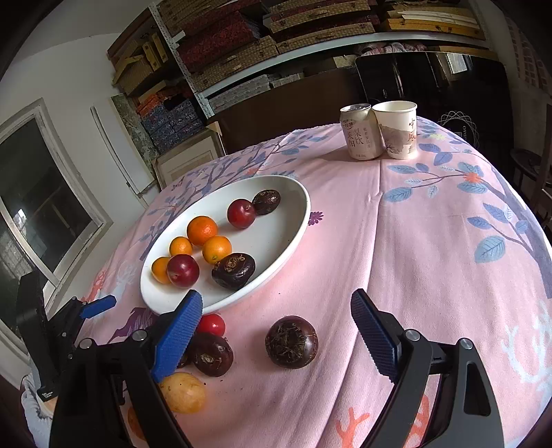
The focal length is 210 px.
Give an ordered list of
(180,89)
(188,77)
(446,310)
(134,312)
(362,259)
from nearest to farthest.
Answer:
(446,310) < (362,259) < (134,312) < (188,77) < (180,89)

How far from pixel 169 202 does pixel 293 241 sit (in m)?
0.503

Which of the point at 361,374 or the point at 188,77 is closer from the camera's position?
the point at 361,374

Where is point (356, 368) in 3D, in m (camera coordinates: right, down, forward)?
(0.056, 0.093, 0.120)

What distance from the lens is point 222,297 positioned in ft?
0.683

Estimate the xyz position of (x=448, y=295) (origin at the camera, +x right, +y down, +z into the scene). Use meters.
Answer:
(0.133, 0.047, 0.120)

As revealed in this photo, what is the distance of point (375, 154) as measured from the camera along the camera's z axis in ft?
1.005

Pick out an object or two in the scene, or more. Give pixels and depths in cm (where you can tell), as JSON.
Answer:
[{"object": "shallow white plate", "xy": [296, 221]}, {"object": "worktop", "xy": [431, 248], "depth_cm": 15.6}]

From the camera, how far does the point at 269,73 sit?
0.991m

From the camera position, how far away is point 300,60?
0.920m

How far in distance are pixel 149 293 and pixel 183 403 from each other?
151mm

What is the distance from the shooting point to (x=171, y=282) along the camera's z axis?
249 mm

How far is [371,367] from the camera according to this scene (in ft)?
0.380

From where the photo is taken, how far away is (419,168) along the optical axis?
24.0 cm

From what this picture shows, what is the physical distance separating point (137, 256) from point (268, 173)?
33.7 centimetres

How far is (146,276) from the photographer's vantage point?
0.255 metres

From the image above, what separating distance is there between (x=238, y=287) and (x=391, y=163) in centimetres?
27.9

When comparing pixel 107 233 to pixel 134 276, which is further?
pixel 107 233
